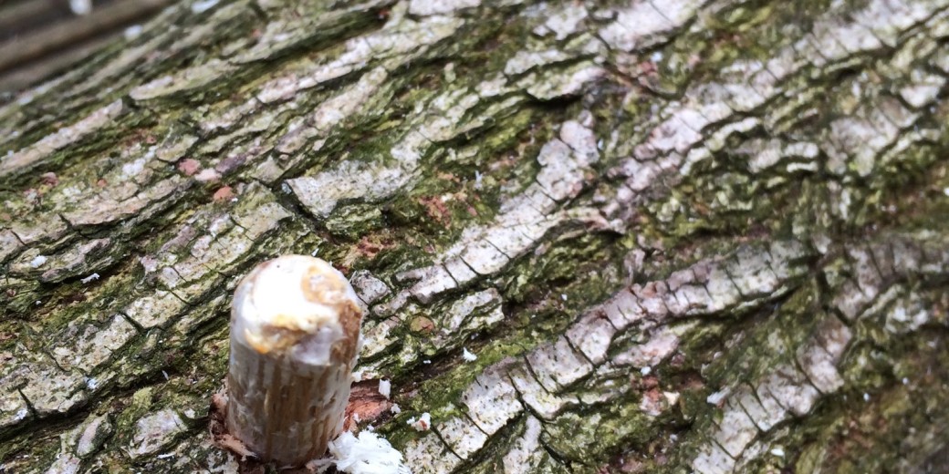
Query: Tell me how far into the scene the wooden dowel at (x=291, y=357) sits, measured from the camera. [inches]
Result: About 2.3 inches
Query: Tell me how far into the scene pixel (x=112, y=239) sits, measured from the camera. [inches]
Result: About 3.2 inches
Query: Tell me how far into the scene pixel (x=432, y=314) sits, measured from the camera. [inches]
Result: About 3.2 inches
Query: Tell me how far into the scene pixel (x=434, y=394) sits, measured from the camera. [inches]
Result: About 3.0 inches
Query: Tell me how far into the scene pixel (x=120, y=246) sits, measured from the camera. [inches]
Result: About 3.2 inches
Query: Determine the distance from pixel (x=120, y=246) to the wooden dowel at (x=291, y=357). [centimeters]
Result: About 3.0 centimeters
